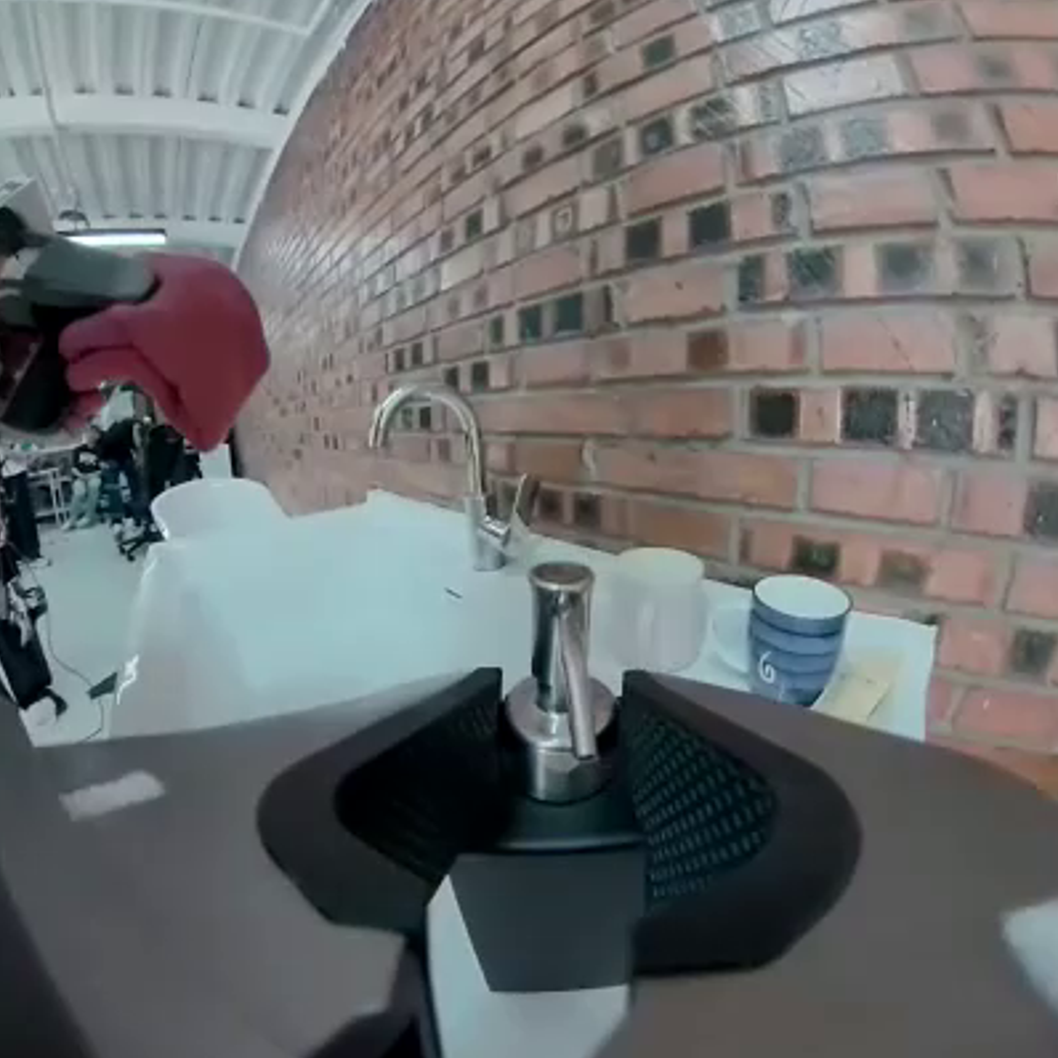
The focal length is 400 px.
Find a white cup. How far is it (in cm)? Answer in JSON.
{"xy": [655, 618], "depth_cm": 33.2}
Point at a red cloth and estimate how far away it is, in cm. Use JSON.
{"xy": [200, 328], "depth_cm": 16.4}
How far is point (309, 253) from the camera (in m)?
1.195
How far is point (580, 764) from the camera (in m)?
0.090
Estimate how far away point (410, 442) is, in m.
0.804
